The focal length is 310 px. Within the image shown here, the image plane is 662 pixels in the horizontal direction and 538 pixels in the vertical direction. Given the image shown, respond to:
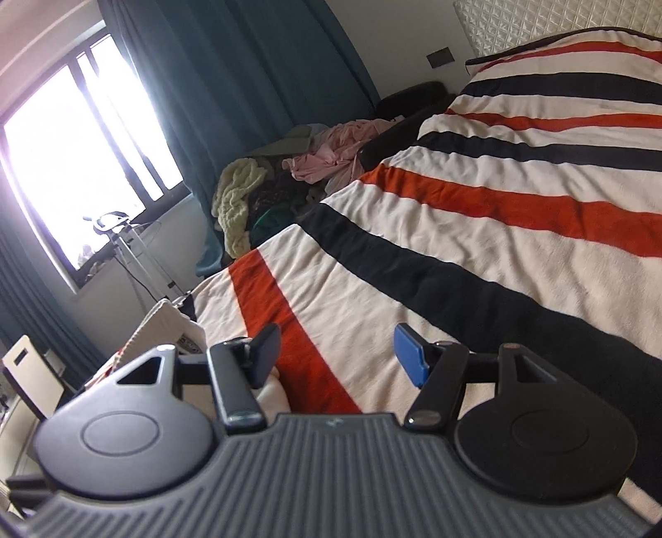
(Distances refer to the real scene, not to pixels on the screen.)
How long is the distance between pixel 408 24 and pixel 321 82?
0.728m

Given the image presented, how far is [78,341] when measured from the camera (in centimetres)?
146.5

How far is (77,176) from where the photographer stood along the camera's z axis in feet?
4.913

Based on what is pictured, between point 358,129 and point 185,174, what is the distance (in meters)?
1.024

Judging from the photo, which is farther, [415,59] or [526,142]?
[415,59]

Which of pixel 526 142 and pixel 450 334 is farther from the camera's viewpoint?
pixel 526 142

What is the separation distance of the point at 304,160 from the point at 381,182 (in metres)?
0.862

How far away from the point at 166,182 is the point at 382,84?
5.398ft

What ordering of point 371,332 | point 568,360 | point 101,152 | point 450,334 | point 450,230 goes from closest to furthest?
1. point 568,360
2. point 450,334
3. point 371,332
4. point 450,230
5. point 101,152

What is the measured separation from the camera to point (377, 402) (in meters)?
0.271

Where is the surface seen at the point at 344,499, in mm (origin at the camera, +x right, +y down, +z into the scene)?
(1, 38, 38)

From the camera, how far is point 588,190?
33.5 cm

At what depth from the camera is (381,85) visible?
1986 mm

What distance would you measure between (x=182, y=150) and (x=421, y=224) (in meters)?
1.594

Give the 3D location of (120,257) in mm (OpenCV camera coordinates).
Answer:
(-1368, -7, 1590)

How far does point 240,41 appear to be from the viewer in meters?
1.563

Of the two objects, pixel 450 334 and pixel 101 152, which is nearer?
pixel 450 334

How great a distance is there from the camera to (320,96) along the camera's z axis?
189.7 centimetres

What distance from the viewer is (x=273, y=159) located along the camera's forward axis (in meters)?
1.641

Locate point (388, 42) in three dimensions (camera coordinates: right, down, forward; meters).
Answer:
(0.320, -1.388, 1.619)

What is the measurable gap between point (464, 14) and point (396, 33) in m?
0.599

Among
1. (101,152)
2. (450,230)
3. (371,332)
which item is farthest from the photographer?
(101,152)

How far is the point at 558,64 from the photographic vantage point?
0.629m
